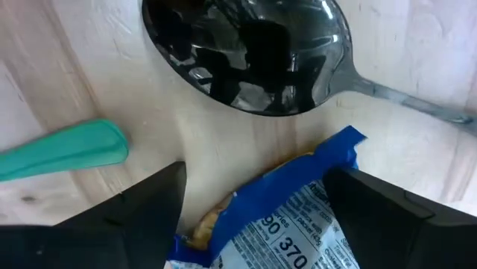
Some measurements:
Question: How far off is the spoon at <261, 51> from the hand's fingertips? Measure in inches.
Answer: 2

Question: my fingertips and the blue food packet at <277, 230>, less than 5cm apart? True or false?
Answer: true

